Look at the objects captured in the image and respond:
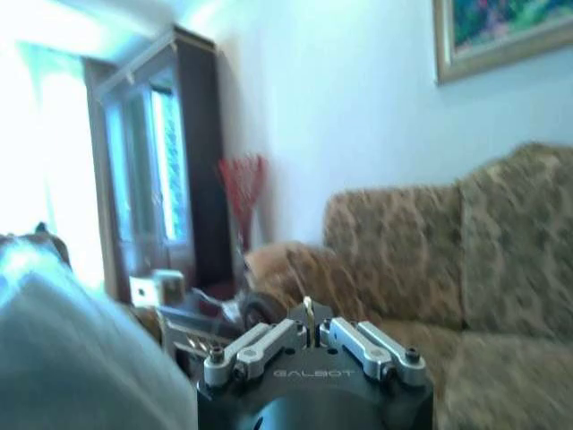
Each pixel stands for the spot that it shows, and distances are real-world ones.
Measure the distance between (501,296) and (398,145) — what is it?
84.9 cm

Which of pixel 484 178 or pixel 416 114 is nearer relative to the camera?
pixel 484 178

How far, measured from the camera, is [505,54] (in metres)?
1.447

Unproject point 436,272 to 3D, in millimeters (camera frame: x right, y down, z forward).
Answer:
(712, 194, 1394)

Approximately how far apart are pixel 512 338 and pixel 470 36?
1147 millimetres

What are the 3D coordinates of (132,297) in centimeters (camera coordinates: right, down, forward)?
(-122.7, 46.6, 228.5)

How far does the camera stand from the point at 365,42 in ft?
6.159

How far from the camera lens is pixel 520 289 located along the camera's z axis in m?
1.189

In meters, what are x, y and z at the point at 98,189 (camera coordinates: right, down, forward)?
(-2.171, -0.252, 3.300)

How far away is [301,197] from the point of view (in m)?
2.249

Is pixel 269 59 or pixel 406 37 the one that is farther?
pixel 269 59

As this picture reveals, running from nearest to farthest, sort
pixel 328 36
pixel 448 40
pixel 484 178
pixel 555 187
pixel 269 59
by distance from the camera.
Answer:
pixel 555 187, pixel 484 178, pixel 448 40, pixel 328 36, pixel 269 59

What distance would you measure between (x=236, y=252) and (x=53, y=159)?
216.9 centimetres

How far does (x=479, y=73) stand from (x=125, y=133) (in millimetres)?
3089

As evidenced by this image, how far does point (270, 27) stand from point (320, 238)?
1323 millimetres

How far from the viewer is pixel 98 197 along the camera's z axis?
3298mm

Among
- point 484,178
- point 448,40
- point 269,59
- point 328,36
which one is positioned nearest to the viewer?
point 484,178

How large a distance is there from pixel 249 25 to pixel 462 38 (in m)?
1.631

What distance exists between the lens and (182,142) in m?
2.380

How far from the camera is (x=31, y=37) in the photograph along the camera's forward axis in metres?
2.848

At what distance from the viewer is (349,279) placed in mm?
1461

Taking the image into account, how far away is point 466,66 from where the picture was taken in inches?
60.79

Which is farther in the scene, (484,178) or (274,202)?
(274,202)
